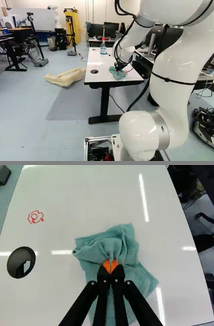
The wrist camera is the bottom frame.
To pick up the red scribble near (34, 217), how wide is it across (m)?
About 0.054 metres
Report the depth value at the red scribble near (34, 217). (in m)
About 0.253 metres
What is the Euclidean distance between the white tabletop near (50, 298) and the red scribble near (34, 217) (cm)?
About 25.5 centimetres
